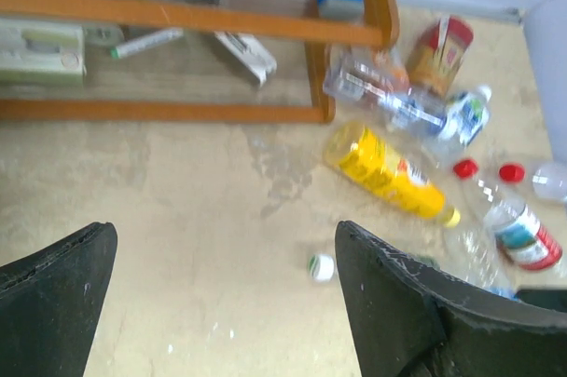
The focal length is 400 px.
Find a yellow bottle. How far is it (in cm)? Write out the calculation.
Location: (358, 154)
Opposite edges: (380, 196), (408, 163)
Size in pixels = sqrt((408 - 380)^2 + (196 - 163)^2) = 43 px
True size ≈ 5.6 cm
Distance = focal length * true size / size in pixels = 400 * 5.6 / 43 = 52.1 cm
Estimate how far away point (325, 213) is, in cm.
53.7
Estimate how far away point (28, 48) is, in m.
0.401
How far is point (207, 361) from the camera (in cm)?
44.9
